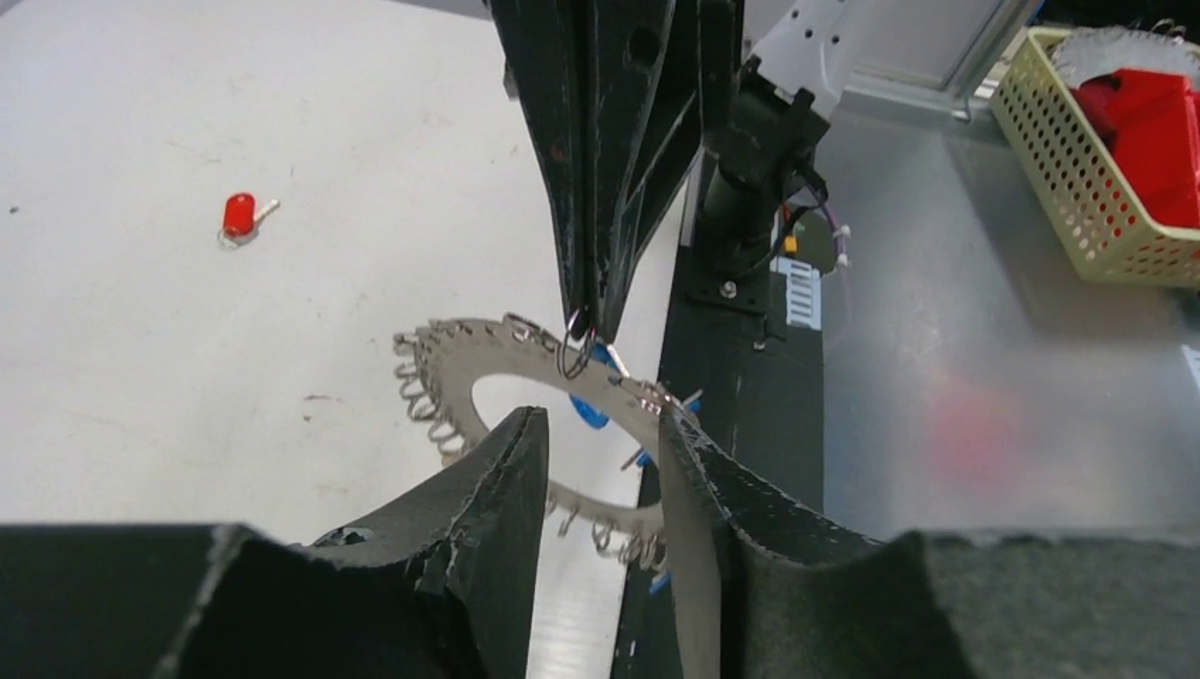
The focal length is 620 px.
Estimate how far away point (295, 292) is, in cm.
46.3
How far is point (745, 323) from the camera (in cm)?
49.8
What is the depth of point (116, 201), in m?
0.489
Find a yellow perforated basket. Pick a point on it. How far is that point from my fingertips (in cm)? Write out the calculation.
Where the fingertips would meet: at (600, 422), depth ≈ 14.9 cm
Yellow perforated basket: at (1122, 248), depth ≈ 52.7 cm
Forward = object depth - fingertip depth = 52.7 - 14.9 = 37.8 cm
Right of the fingertips ≈ 45.1 cm
Down from the fingertips ≈ -10.4 cm
Straight-line distance = √(forward² + right² + down²) = √(37.8² + 45.1² + (-10.4)²) = 59.8 cm
